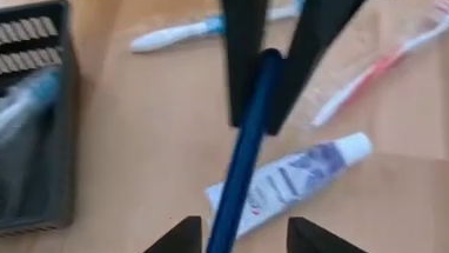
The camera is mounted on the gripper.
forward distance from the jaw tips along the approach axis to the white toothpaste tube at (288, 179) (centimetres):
11.1
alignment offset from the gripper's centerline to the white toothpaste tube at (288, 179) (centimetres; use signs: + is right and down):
(3.4, 2.5)
